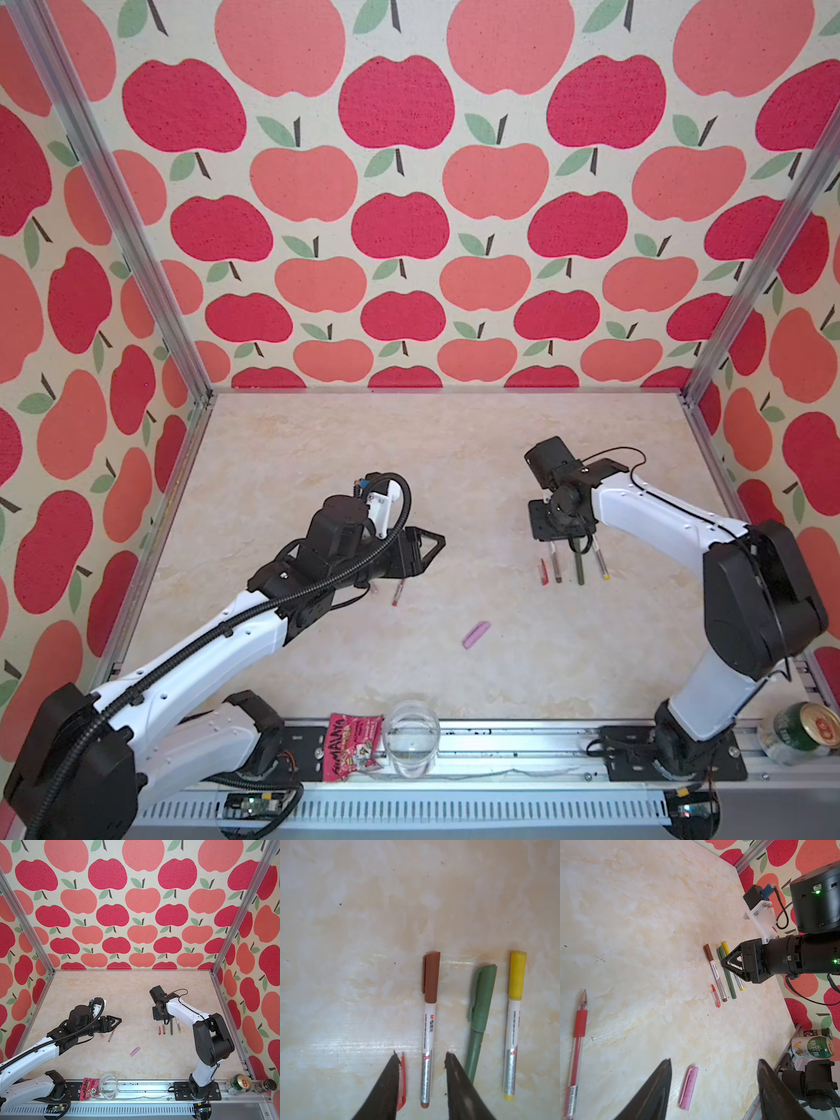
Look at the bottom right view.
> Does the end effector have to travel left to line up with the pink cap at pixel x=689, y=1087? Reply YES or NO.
YES
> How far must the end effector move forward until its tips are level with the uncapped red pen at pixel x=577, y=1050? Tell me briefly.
I'd say 69 millimetres.
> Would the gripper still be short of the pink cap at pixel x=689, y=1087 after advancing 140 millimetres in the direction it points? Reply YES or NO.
NO
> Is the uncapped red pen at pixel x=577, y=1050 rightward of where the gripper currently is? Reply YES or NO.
NO
